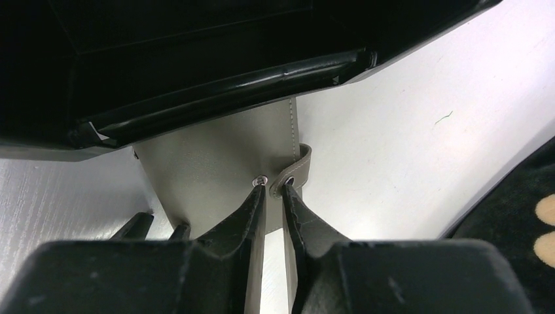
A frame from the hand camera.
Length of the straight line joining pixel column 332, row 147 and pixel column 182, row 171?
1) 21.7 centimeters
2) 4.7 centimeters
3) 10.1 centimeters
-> 3
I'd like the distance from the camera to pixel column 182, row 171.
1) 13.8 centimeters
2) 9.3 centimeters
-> 1
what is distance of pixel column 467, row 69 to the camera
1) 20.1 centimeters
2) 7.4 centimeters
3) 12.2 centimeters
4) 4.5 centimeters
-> 1
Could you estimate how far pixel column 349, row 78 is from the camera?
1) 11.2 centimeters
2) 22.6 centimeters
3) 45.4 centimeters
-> 1
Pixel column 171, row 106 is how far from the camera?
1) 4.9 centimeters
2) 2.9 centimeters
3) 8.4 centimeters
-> 3
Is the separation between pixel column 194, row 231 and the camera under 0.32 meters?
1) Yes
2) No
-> 1
